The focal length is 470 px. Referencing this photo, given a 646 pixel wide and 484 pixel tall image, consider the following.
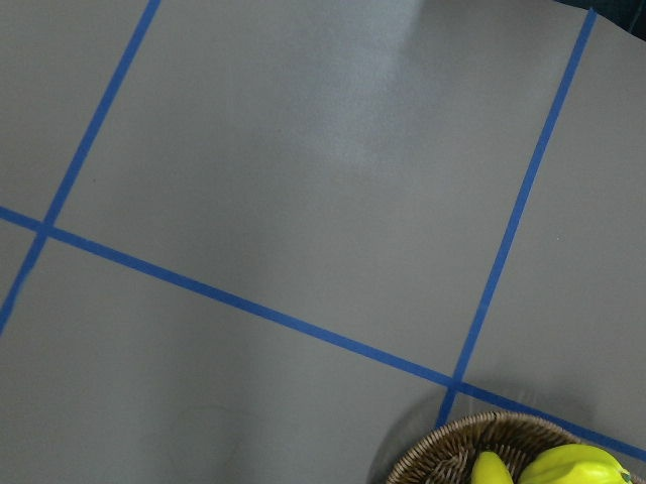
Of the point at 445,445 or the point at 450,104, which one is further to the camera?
the point at 450,104

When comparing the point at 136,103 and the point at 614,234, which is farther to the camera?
the point at 614,234

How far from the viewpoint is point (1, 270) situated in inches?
16.02

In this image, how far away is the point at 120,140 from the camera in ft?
1.39

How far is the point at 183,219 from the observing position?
424mm

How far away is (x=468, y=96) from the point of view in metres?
0.46

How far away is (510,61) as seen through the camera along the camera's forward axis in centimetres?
46.4

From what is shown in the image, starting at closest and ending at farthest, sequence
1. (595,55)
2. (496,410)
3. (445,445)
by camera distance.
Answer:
(445,445), (496,410), (595,55)

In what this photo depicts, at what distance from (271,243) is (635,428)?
394mm

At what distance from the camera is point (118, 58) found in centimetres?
42.9

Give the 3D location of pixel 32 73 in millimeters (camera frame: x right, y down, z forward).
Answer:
(-264, -152, 421)

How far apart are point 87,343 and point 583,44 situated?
0.56 meters

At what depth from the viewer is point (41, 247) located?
411 mm

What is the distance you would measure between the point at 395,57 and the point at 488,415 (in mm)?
339

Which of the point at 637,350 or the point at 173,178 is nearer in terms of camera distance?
the point at 173,178

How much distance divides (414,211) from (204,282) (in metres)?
0.21

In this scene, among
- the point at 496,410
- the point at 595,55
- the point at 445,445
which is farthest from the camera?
the point at 595,55

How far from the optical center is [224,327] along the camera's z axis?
0.42m

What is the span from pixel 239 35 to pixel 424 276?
0.29 metres

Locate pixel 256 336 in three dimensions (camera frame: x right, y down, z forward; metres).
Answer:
(-0.060, 0.087, 0.423)

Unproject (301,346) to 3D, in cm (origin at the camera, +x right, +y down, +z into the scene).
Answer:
(-2.0, 9.7, 42.6)

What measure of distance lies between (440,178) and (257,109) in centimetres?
18.6

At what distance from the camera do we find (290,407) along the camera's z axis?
421 mm
